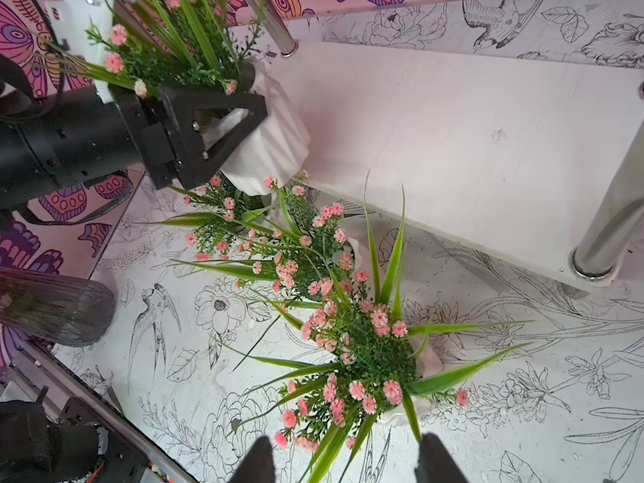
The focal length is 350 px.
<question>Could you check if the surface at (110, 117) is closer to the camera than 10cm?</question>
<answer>No</answer>
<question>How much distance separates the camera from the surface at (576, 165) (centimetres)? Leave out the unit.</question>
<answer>29.9</answer>
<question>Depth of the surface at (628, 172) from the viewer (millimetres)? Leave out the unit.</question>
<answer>174</answer>
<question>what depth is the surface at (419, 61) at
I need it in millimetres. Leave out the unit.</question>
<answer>431</answer>
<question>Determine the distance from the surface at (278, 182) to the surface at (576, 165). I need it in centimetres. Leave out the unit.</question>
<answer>27.0</answer>
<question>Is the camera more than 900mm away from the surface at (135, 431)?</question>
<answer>No</answer>
